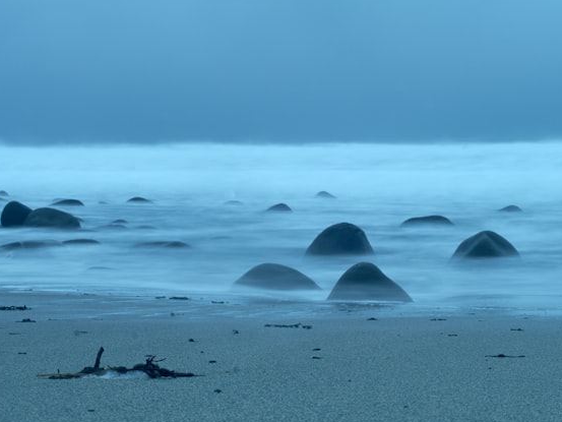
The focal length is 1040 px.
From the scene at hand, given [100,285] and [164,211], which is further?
[164,211]

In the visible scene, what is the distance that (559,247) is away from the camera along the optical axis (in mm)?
14827

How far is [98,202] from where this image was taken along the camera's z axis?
28729mm

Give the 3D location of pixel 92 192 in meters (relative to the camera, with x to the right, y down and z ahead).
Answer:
(-6.73, -0.66, 37.59)

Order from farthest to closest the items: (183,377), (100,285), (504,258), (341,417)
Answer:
(504,258) > (100,285) > (183,377) > (341,417)

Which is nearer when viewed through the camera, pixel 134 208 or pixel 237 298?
pixel 237 298

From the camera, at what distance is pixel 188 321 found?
6.21m

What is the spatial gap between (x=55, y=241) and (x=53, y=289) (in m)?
4.88

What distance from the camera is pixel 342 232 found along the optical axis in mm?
12934

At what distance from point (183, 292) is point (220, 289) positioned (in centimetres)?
60

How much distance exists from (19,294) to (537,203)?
60.9ft

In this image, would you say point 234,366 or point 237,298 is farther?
point 237,298

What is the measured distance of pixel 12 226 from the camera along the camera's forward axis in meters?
17.0

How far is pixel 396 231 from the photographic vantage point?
17.5 meters

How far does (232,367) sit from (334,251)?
851 cm

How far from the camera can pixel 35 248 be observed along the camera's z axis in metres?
13.6

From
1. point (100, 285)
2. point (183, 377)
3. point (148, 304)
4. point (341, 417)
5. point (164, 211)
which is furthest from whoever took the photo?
point (164, 211)

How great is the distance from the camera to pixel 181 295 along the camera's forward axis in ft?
29.1

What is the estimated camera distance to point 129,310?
23.3 ft

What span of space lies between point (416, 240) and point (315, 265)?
405 centimetres

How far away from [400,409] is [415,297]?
604cm

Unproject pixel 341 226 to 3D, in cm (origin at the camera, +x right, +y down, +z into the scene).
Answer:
(77, 19, 1306)

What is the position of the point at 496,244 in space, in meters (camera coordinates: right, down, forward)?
(2.59, 0.41, 12.38)
